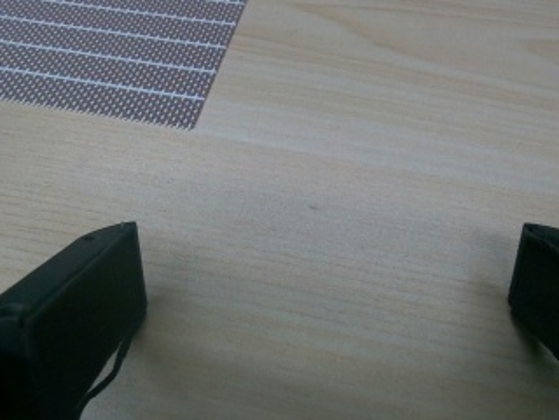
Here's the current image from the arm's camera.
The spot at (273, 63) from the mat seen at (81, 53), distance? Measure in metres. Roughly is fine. The distance of the spot at (273, 63) from the mat seen at (81, 53) is about 0.07 m.
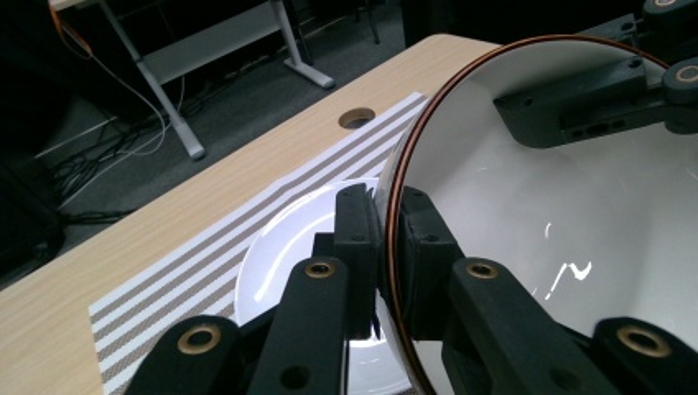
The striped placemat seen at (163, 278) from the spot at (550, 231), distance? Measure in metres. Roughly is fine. The distance of the striped placemat seen at (163, 278) from the spot at (550, 231) is about 0.34 m.
